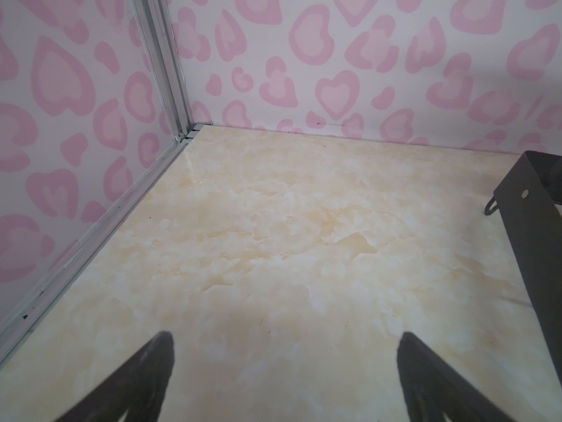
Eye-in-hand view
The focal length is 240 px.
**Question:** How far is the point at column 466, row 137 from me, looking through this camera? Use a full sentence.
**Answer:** The estimated depth of the point at column 466, row 137 from the camera is 41.2 centimeters.

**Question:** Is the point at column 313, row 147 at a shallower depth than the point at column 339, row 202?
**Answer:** no

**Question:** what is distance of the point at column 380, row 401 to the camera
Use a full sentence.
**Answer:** The distance between the camera and the point at column 380, row 401 comes out to 16.2 centimeters.

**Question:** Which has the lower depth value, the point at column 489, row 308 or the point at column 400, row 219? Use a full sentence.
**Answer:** In this photo, of the point at column 489, row 308 and the point at column 400, row 219, the one closer to the camera is the point at column 489, row 308.

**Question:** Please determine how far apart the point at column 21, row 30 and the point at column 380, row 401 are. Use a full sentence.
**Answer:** The 3D distance between the point at column 21, row 30 and the point at column 380, row 401 comes to 43.2 centimeters.

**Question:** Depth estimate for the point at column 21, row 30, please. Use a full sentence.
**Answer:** The range from the camera to the point at column 21, row 30 is 22.7 centimeters.

